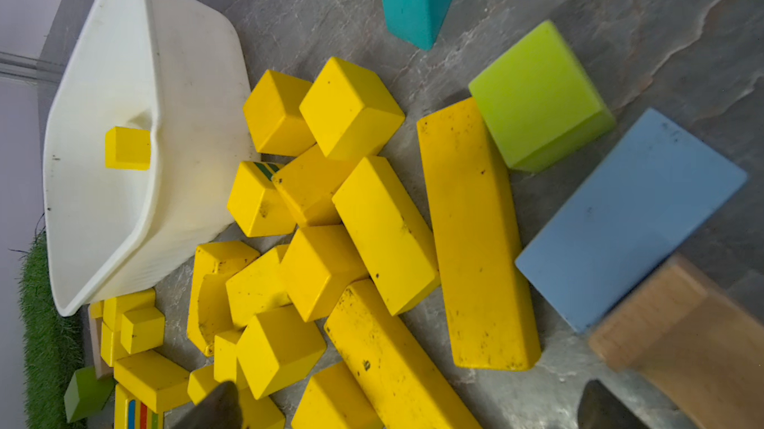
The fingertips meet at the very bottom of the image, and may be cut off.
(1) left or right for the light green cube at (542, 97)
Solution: Right, as far as I can tell.
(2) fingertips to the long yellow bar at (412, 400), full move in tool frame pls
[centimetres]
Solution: Measured from the fingertips in the tool frame, the long yellow bar at (412, 400) lies 0.2 centimetres to the right, 5.2 centimetres down and 4.0 centimetres forward.
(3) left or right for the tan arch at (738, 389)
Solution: Right, as far as I can tell.
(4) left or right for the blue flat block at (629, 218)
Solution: Right, as far as I can tell.
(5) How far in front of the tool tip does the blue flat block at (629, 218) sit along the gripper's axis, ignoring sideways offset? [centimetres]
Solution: Approximately 3.2 centimetres.
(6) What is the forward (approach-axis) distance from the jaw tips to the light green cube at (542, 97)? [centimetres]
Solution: 4.7 centimetres ahead.
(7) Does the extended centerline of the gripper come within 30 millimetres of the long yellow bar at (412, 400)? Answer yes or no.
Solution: No
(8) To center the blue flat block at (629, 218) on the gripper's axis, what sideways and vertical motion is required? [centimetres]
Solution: You'd move 6.3 centimetres to the right and 3.3 centimetres up.
